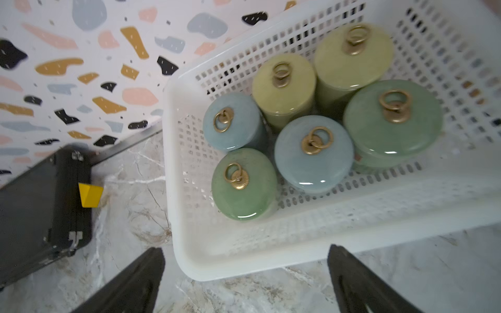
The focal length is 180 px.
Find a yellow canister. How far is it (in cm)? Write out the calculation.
Pixel: (353, 55)
Opposite edges: (321, 42), (367, 85)
Size in the image = sqrt((367 - 321)^2 + (85 - 42)^2) = 63 px
Real size ≈ 7.1 cm
Depth = focal length * real size / size in the image = 180 * 7.1 / 63 = 20.3 cm
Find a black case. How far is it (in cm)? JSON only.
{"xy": [46, 222], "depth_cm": 33.8}
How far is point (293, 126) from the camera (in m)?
0.198
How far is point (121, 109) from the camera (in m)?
0.364
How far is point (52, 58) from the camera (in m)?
0.255
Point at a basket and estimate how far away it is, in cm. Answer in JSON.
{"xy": [439, 208], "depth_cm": 14.0}
